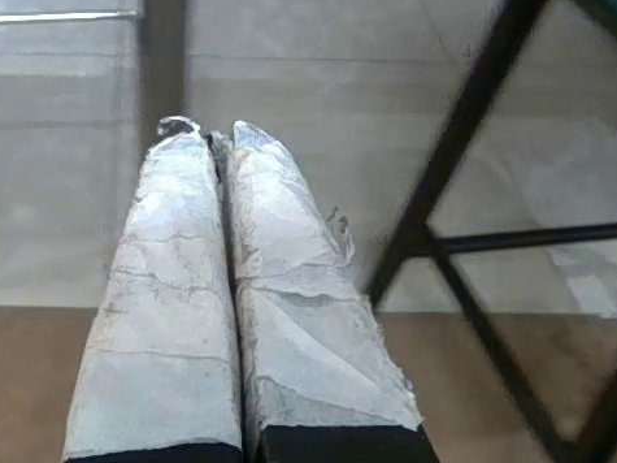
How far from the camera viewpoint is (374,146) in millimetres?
1322

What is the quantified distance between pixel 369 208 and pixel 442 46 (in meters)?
0.49

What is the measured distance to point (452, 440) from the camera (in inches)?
37.81

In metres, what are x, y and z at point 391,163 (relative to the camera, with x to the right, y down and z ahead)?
(0.116, -0.103, 1.300)

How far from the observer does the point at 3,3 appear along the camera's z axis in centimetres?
149.7

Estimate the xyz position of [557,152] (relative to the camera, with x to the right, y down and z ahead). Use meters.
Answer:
(0.365, -0.120, 1.362)

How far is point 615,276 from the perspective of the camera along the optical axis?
3.880ft

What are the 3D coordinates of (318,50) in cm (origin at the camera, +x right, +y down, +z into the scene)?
(1.3, -32.0, 150.7)

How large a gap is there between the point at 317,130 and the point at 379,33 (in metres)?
0.34

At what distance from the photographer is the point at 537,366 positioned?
105.6 cm

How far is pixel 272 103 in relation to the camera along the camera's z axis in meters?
1.37

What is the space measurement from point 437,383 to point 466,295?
17.8 cm

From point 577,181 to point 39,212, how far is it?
30.53 inches

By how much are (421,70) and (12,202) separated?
0.75 metres

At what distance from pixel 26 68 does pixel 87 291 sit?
0.52 meters

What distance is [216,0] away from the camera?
5.239 ft

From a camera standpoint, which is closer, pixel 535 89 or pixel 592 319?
pixel 592 319

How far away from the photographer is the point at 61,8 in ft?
4.94

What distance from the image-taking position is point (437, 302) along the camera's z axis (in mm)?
1106
